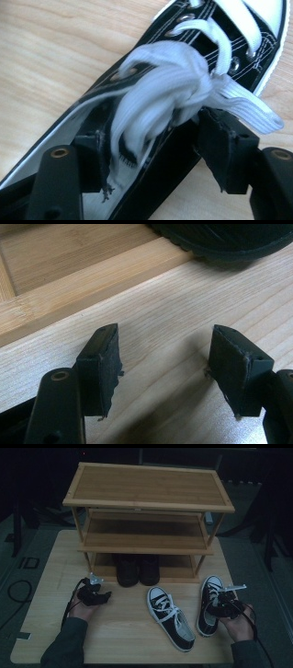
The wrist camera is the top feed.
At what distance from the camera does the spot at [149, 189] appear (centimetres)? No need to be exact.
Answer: roughly 12 centimetres
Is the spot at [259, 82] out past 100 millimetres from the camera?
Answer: yep
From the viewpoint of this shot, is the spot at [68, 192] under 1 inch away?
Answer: nope
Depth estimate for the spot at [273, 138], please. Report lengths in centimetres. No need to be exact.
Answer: roughly 16 centimetres
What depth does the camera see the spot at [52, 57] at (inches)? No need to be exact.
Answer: roughly 6 inches
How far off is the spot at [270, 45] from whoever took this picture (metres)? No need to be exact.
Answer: roughly 0.13 metres
